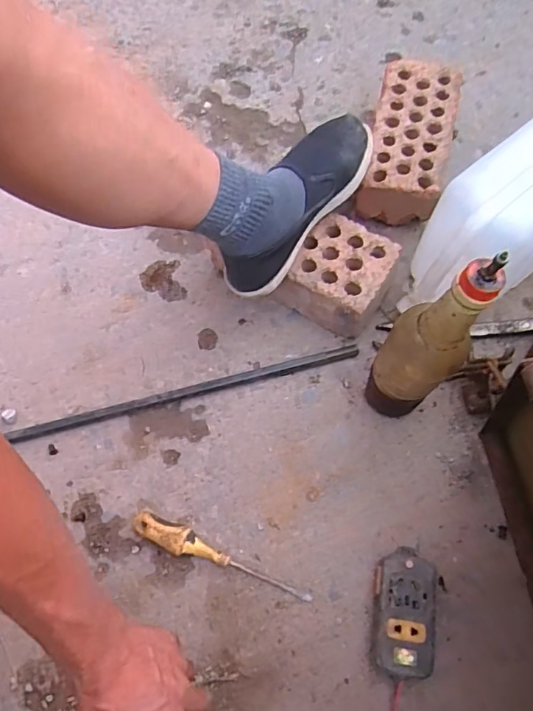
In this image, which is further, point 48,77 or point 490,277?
point 490,277

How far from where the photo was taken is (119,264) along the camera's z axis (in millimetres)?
765

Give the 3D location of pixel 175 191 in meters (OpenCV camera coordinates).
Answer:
(-0.080, -0.144, 0.459)

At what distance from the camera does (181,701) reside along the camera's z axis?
436 mm

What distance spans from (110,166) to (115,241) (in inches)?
16.16

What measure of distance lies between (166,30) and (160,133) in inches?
28.88

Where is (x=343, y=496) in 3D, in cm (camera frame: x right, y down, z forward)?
(9.2, 16.8, 62.3)

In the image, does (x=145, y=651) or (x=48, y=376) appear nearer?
(x=145, y=651)

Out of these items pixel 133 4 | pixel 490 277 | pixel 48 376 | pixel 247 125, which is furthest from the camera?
pixel 133 4

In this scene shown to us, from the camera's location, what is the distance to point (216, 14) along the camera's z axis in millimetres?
1017

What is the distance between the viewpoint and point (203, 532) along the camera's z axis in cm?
61.2

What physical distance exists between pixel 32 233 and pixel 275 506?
0.544m

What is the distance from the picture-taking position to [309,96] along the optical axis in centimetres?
91.5

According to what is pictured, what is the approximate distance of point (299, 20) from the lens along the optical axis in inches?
39.96

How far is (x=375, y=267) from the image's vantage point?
2.120ft

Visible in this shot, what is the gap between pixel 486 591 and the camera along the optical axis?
22.83 inches

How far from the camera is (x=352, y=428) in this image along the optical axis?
65.4cm

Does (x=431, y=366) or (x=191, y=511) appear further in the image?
(x=191, y=511)

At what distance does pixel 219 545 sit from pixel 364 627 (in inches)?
7.14

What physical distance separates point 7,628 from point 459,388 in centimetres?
60.5

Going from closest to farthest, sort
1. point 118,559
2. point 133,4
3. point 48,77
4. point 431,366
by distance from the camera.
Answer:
point 48,77, point 431,366, point 118,559, point 133,4

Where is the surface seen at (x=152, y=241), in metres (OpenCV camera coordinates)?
(-0.170, -0.169, 0.780)

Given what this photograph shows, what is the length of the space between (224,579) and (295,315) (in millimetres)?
344
